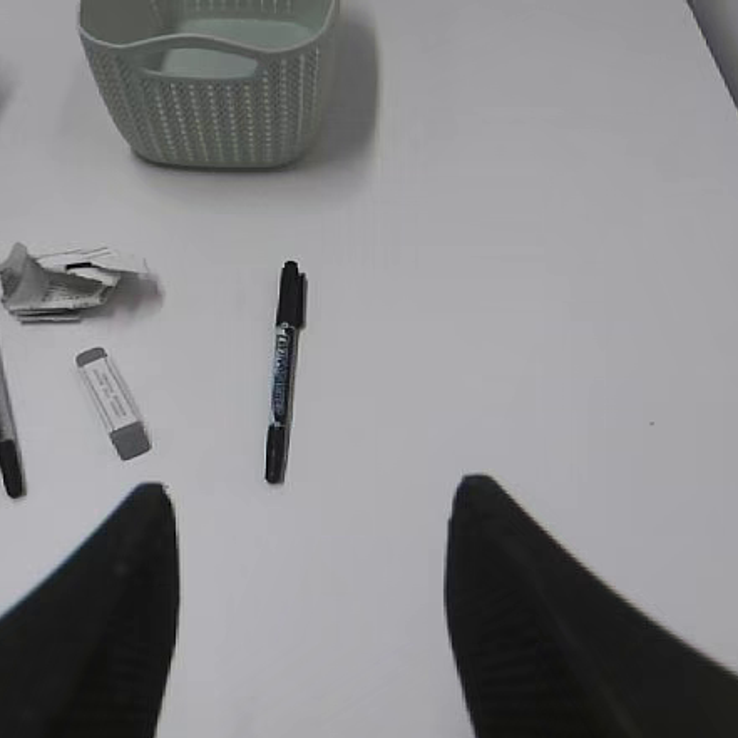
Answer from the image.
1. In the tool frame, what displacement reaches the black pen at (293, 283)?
Move the gripper 0.007 m left, 0.068 m down and 0.327 m forward.
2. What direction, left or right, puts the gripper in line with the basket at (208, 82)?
From what I can see, left.
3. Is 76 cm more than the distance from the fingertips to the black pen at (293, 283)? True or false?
True.
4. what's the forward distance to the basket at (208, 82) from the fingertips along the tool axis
Around 0.382 m to go.
